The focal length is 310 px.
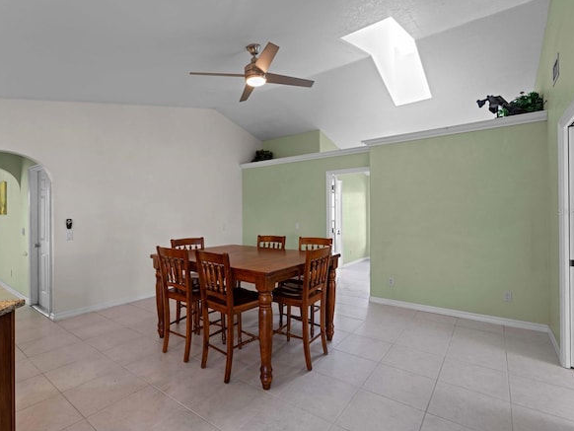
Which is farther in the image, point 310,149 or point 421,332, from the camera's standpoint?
point 310,149

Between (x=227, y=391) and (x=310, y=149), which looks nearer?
(x=227, y=391)

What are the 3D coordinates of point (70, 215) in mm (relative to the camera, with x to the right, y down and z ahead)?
(-2819, -3, 3919)

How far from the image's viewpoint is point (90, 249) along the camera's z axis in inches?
162

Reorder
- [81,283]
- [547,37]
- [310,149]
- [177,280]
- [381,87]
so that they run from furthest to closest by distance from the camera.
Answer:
[310,149] > [381,87] > [81,283] > [547,37] > [177,280]

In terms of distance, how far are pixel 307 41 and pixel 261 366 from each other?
3412mm

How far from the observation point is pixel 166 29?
2768 millimetres

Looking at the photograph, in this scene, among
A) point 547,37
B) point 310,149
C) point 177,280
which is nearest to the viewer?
point 177,280

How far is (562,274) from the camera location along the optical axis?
2668mm

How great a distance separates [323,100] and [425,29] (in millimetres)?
1951

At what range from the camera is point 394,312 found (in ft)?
13.2

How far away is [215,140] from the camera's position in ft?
18.8

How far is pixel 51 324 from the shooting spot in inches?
142

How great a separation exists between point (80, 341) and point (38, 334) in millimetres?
603

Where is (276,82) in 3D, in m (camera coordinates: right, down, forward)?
(-0.11, -1.43, 3.27)

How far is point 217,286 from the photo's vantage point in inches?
96.5

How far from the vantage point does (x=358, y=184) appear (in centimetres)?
800

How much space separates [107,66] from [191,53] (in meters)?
0.91

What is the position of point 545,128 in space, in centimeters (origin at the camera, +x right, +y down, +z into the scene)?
(272, -92, 329)

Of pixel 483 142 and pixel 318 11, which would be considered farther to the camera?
pixel 483 142

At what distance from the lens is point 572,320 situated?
258cm

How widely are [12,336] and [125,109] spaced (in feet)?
12.4

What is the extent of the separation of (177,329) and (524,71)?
5.46 metres
